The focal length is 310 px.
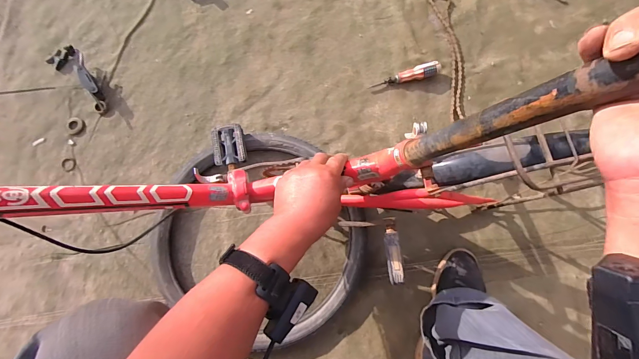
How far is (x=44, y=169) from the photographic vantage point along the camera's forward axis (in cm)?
72.7

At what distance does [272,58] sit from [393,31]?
1.058 feet

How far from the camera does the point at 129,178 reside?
0.73m

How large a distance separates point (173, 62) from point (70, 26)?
0.878 ft

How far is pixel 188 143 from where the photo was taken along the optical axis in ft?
2.48

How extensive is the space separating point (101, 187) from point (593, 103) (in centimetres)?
48.8

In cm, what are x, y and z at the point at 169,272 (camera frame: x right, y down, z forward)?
(-32.7, 20.3, 68.6)

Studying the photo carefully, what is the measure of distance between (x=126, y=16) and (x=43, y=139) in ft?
1.19

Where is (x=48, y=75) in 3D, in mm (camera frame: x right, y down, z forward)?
(-667, -255, 775)

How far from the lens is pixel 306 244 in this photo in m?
0.36

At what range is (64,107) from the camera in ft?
2.41

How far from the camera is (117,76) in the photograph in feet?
2.52

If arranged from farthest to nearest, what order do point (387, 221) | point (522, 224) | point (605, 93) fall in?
1. point (522, 224)
2. point (387, 221)
3. point (605, 93)

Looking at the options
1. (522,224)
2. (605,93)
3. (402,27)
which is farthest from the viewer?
(402,27)

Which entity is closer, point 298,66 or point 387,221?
point 387,221

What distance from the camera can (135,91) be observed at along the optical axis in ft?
2.52

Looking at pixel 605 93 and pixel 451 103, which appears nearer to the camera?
pixel 605 93

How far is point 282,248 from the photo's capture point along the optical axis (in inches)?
13.24

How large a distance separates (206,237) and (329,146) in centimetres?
35.6

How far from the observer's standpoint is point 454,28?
82.0 centimetres

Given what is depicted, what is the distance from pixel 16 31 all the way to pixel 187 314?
930mm

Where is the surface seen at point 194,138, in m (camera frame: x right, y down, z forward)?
(-0.301, -0.098, 0.760)
